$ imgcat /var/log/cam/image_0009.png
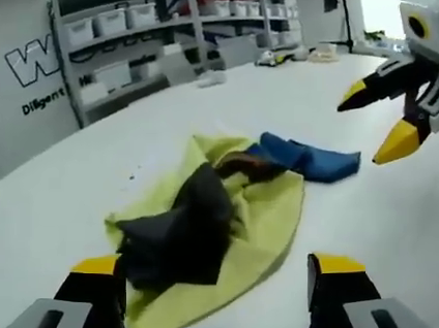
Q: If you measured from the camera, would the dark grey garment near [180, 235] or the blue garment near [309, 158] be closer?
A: The dark grey garment
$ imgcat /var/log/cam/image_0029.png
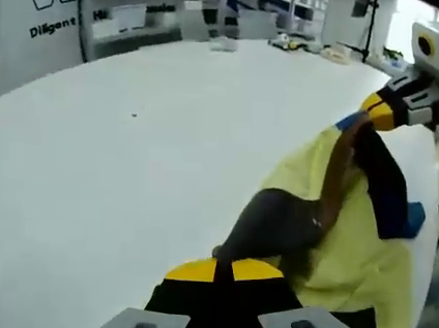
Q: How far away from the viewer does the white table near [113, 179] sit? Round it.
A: About 28 cm
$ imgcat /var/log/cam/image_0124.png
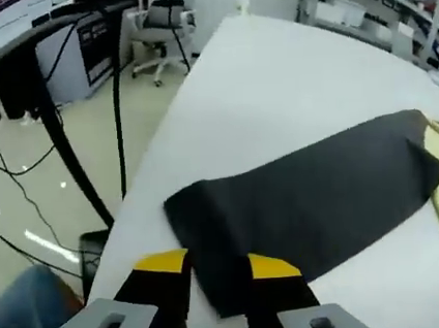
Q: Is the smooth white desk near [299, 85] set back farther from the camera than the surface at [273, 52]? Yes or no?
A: No
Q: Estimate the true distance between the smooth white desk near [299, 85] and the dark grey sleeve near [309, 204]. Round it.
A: About 21 cm
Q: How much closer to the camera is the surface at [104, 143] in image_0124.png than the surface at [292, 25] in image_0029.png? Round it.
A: 176 cm
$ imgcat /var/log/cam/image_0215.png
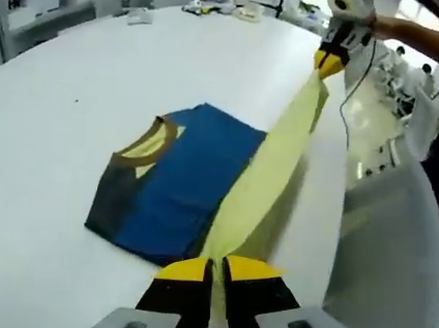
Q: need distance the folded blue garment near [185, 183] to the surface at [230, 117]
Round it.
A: About 18 cm
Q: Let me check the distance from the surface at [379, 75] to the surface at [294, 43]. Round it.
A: About 431 cm
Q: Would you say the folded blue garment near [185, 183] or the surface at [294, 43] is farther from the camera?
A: The surface at [294, 43]
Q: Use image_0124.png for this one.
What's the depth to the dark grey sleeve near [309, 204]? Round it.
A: About 16 cm
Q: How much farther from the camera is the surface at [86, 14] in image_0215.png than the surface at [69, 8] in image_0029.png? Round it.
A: 31 cm
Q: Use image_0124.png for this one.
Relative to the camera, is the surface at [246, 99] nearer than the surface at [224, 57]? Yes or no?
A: Yes
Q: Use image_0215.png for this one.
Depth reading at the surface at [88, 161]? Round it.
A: About 32 cm
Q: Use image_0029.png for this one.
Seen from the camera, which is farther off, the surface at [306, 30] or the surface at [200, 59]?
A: The surface at [306, 30]
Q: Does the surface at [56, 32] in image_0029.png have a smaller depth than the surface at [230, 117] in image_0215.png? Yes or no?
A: No
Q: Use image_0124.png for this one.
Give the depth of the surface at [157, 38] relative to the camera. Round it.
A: About 154 cm
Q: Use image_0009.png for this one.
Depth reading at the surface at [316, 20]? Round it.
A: About 383 cm
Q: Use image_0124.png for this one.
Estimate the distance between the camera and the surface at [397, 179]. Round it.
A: About 18 cm
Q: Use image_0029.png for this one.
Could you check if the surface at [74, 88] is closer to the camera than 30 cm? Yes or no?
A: No
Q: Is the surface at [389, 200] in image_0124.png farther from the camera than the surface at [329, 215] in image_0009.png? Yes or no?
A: No
